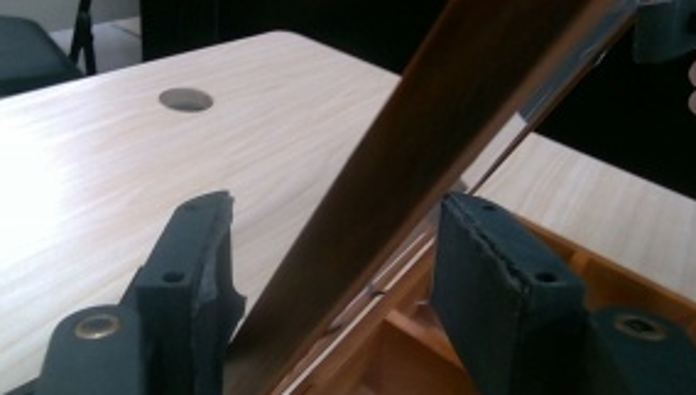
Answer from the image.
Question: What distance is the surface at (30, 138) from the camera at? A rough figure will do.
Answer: 375 millimeters.

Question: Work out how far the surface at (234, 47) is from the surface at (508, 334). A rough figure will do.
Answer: 586 millimeters.

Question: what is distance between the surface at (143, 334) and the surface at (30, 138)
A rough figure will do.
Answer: 382 millimeters.

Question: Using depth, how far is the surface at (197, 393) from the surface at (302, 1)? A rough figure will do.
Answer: 1300 millimeters.

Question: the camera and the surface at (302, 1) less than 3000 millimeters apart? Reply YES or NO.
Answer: YES.

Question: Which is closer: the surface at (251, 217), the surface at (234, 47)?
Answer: The surface at (251, 217).

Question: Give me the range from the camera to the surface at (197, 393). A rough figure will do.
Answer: 74 millimeters.

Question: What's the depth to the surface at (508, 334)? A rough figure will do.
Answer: 74 millimeters.

